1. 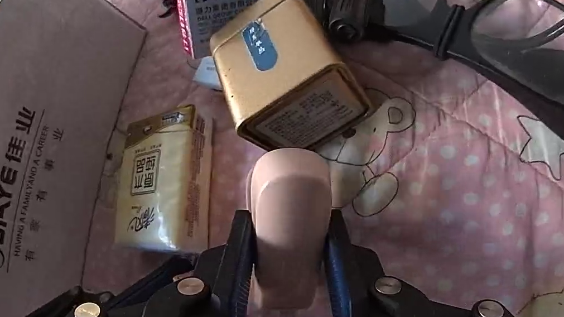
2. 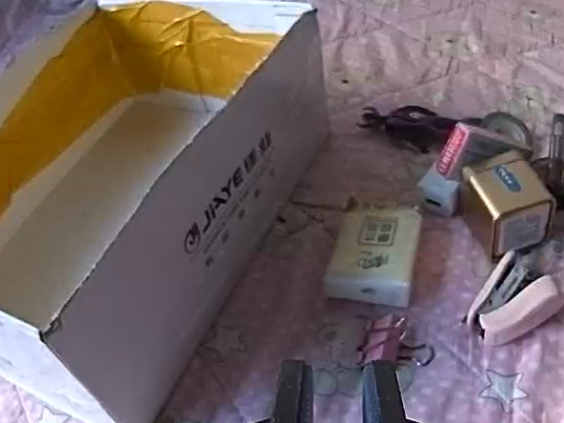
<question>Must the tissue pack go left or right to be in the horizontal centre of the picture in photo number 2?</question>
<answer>left</answer>
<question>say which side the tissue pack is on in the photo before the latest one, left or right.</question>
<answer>left</answer>
